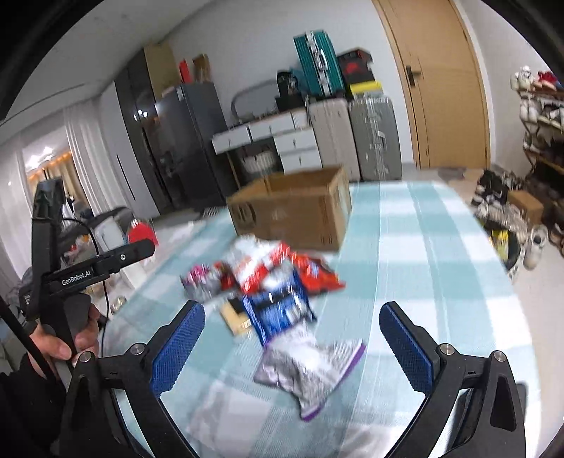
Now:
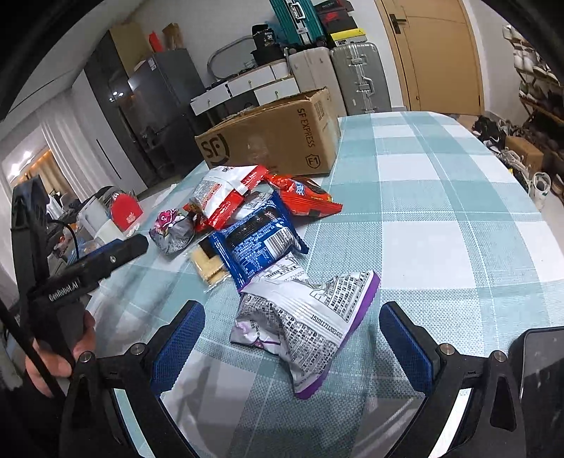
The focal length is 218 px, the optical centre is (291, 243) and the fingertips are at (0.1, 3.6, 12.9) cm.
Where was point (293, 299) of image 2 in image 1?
[305, 356]
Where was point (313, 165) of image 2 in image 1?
[326, 243]
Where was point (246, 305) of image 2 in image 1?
[269, 355]
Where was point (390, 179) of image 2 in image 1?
[387, 261]
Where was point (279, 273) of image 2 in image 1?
[295, 335]
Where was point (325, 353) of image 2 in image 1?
[324, 392]
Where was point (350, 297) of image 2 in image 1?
[344, 357]
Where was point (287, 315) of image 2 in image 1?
[300, 364]
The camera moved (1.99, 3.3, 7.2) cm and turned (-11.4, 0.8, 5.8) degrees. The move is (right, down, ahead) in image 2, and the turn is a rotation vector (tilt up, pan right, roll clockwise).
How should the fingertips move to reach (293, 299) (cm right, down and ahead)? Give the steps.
Match in image 1: (305, 356)
Lens distortion: too large to triangulate
Estimated depth ≈ 13.6 cm
Right of the camera = (x - centre x) * depth / focal length = (293 - 291) * 13.6 / 218 = 0.1 cm
Down from the camera = (y - centre y) * depth / focal length = (299 - 243) * 13.6 / 218 = 3.5 cm
From the fingertips = (right, down, depth) - fingertips = (0.1, 3.5, 13.6) - (0.1, 3.6, 12.9) = (0.0, -0.1, 0.7) cm
Would closing now pinch that exact spot? maybe
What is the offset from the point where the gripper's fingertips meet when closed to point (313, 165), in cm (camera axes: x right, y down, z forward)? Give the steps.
Match in image 1: (326, 243)
Lens distortion: too large to triangulate
Estimated depth ≈ 30.3 cm
Right of the camera ≈ 3.2 cm
Down from the camera ≈ -11.4 cm
From the fingertips = (right, down, depth) - fingertips = (3.2, -11.4, 30.3) - (0.1, 3.6, 12.9) = (3.1, -15.0, 17.4) cm
Would closing now pinch that exact spot? no
